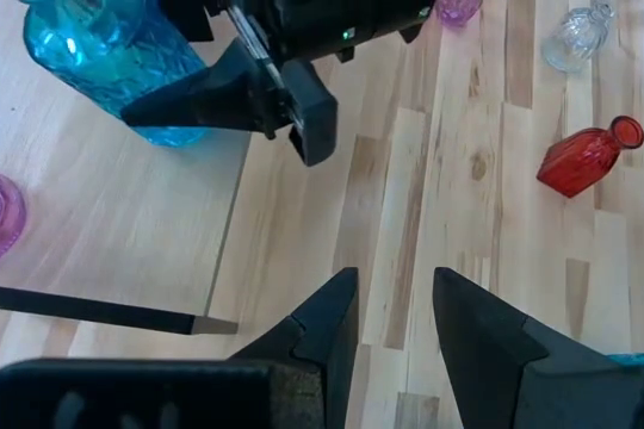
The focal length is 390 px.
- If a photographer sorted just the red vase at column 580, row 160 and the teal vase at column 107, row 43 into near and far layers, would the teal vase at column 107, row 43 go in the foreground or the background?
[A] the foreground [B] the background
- A
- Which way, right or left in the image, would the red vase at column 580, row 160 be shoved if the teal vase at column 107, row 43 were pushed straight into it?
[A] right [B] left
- A
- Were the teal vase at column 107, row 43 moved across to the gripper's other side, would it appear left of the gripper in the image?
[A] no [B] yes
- A
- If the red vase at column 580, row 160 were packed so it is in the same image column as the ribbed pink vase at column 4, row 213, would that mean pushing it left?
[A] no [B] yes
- B
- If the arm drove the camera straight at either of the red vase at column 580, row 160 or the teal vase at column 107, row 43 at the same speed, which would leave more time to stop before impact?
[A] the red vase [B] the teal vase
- A
